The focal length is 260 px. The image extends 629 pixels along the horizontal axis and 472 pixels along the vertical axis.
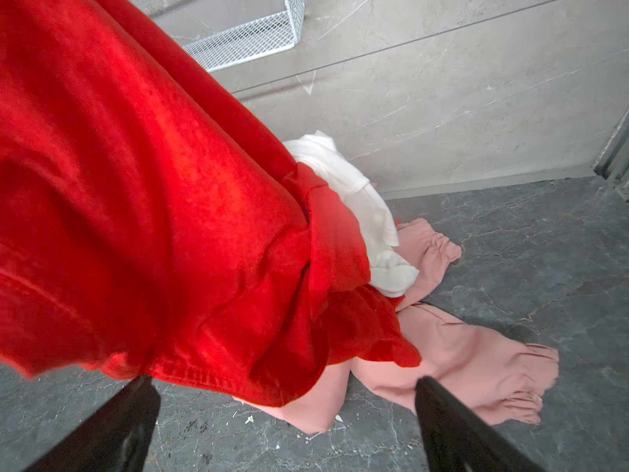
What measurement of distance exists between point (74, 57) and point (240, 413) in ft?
1.209

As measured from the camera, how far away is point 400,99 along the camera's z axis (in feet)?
1.381

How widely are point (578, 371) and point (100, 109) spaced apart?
457 mm

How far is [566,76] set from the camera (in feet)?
1.294

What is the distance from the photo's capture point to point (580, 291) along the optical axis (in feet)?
1.161

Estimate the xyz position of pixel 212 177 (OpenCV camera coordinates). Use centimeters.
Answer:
(-5.6, -3.0, 13.8)

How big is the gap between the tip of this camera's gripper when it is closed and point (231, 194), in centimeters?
9.4

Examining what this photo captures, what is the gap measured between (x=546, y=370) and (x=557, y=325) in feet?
0.330

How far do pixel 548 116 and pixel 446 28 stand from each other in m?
0.210

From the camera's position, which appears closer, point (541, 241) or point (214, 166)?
point (214, 166)

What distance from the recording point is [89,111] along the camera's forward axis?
10.8 cm

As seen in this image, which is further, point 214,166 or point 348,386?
point 348,386

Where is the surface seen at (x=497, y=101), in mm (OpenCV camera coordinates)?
(264, -185, 419)

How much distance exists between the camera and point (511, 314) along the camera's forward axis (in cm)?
35.0

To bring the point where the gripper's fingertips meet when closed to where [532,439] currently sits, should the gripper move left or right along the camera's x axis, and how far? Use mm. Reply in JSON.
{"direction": "right", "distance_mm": 218}

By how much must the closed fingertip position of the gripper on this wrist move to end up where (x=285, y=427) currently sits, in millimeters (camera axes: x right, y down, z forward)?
(-25, 166, 222)

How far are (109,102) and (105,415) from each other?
121mm

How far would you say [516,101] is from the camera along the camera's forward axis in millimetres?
419

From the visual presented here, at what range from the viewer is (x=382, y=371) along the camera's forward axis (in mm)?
317

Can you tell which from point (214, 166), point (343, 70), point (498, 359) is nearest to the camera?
point (214, 166)

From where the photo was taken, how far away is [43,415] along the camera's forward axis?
37.9 cm

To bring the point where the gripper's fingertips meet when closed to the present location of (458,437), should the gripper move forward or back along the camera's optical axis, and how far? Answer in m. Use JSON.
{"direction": "back", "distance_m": 0.018}

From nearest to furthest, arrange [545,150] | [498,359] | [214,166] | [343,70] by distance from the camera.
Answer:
[214,166], [498,359], [343,70], [545,150]

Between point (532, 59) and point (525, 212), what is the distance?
0.195 meters

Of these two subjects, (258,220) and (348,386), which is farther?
(348,386)

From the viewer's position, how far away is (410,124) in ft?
1.467

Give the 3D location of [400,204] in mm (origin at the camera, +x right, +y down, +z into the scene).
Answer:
(151, -54, 501)
